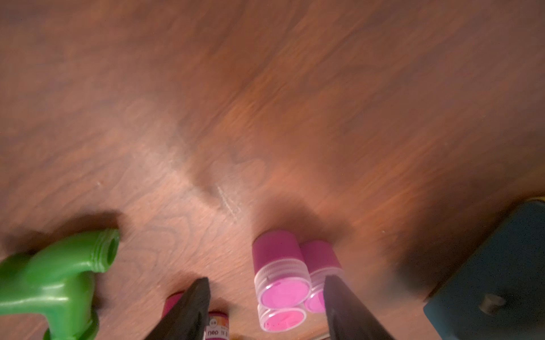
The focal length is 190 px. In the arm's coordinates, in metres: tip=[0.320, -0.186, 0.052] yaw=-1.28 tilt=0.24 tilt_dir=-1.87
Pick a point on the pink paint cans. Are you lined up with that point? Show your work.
Pink paint cans: at (280, 271)
Going straight down, the gripper lands at: (257, 225)
Offset right in the image: about 0.008 m
Offset up in the image: about -0.007 m
Image right, in the arm's axes = (cos(yaw), sin(yaw)) = (cos(-1.28), sin(-1.28)) = (0.287, -0.958)
Image up, in the arm's axes = (-sin(yaw), cos(yaw)) = (0.958, 0.287)
Move = offset right * image right + offset up * image up = 0.008 * (0.287, -0.958) + (-0.007) * (0.958, 0.287) = (-0.004, -0.010) m
Target = tip + move = (0.320, -0.186) + (-0.004, -0.010) = (0.316, -0.196) m
Length of the move = sqrt((-0.004)^2 + (-0.010)^2) = 0.011 m
Lined up (within 0.02 m)? 0.011 < 0.02, so yes
